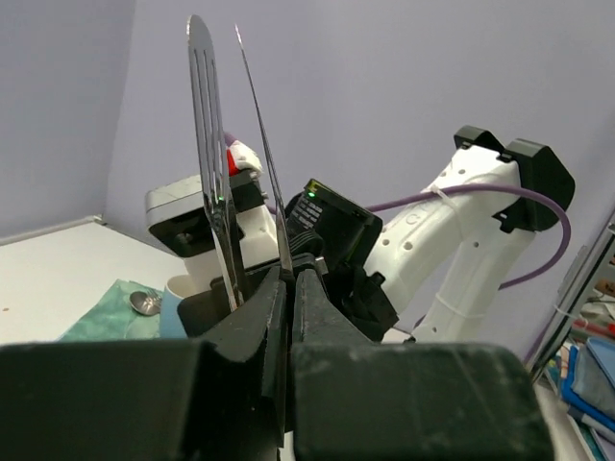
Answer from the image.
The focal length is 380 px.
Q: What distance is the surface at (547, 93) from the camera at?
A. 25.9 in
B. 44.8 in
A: A
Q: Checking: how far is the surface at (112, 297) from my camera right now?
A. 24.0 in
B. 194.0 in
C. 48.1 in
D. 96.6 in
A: A
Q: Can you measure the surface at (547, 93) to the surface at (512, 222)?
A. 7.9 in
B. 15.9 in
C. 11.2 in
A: B
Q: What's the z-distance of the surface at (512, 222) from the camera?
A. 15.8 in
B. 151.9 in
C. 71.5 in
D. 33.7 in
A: A
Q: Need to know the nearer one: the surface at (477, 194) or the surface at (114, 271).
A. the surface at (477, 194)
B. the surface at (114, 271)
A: A
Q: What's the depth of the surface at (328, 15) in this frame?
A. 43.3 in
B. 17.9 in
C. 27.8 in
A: C
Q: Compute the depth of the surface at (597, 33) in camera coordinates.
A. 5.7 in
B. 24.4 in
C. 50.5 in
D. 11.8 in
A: B
